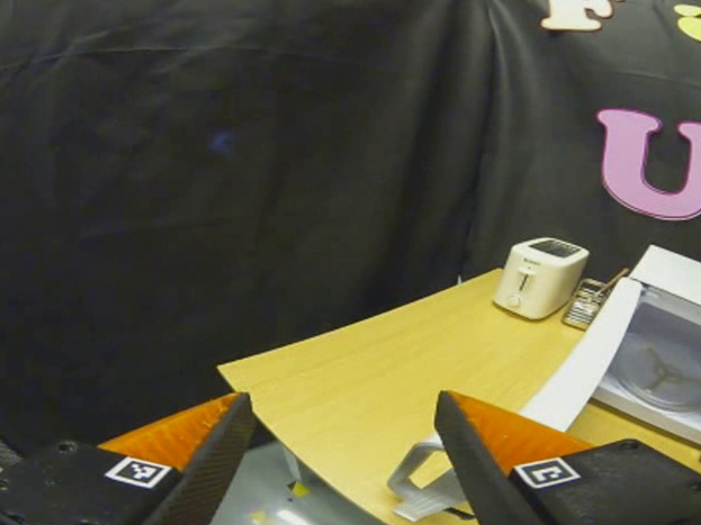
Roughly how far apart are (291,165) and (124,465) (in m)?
0.589

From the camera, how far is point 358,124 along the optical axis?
64.0 cm

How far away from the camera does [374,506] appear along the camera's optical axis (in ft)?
0.889

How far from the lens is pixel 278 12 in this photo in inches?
18.43

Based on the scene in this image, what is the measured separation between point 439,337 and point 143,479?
554 millimetres

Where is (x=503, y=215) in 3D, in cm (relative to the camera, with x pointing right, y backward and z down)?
(39.2, -85.5, -13.8)

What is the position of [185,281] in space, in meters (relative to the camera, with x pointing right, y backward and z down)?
(-0.277, -0.556, 0.036)

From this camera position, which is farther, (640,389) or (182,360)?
(182,360)

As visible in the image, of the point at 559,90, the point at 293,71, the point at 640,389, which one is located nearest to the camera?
the point at 640,389

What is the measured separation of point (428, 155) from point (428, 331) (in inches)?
18.08

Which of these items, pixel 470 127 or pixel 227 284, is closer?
pixel 227 284

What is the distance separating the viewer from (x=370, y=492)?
287mm

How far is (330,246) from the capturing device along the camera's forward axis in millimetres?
698

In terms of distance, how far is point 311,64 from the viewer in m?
0.542

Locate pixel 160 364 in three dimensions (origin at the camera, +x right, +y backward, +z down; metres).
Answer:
(-0.351, -0.572, 0.213)

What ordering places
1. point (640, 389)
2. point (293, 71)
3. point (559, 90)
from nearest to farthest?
point (640, 389)
point (293, 71)
point (559, 90)

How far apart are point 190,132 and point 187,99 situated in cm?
6.0

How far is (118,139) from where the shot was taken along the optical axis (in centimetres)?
41.7

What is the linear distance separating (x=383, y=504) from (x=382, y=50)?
2.697 ft

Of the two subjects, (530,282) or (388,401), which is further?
(530,282)

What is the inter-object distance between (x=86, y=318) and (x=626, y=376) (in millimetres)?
847

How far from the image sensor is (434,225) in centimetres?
87.2

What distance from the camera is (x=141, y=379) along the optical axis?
556 mm
